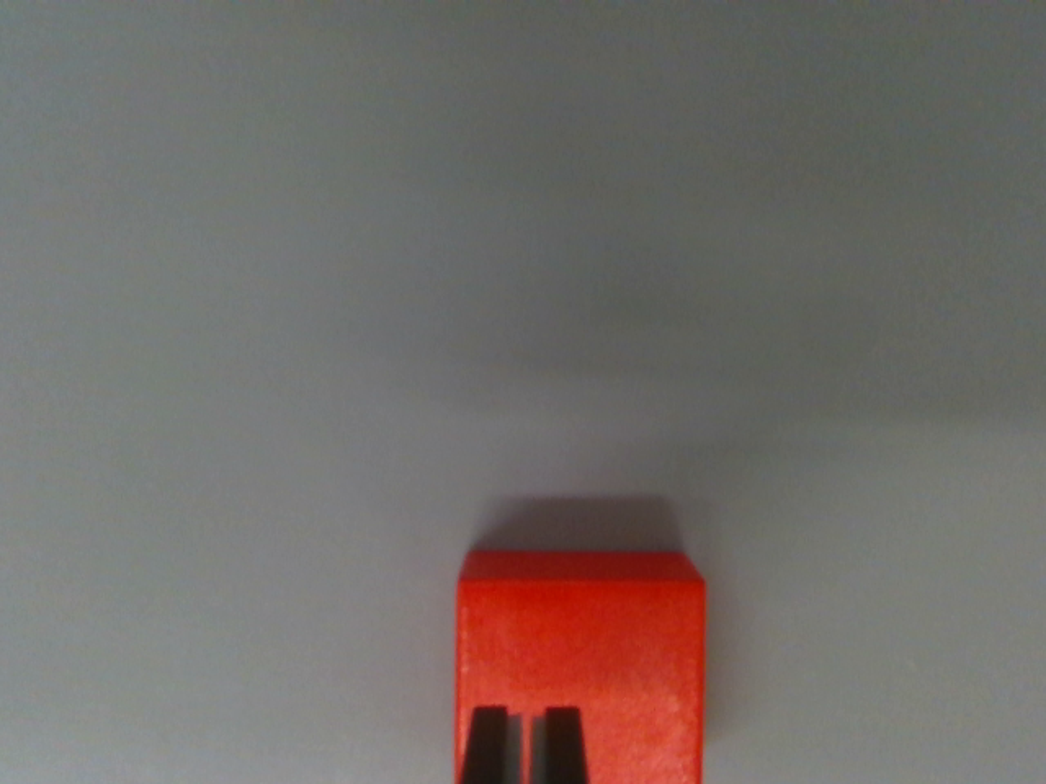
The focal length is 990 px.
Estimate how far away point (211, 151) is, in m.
0.187
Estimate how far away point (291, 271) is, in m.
0.189
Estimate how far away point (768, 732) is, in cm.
19.7
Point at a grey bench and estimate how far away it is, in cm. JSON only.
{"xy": [327, 327], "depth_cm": 19.0}
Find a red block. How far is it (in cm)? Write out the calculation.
Position in the image: (582, 654)
Endpoints: (458, 668), (703, 668)
Size in pixels = 703 − 458 = 245 px
Physical size ≈ 4.3 cm
Depth = focal length × physical size ÷ size in pixels = 990 × 4.3 ÷ 245 = 17.4 cm
